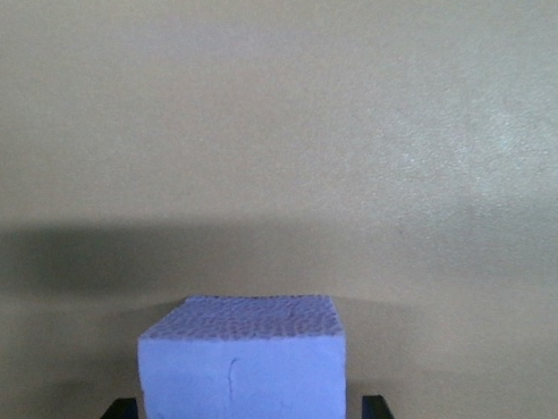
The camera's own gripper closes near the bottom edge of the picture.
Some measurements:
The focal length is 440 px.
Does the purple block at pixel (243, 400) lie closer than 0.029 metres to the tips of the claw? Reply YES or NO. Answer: NO.
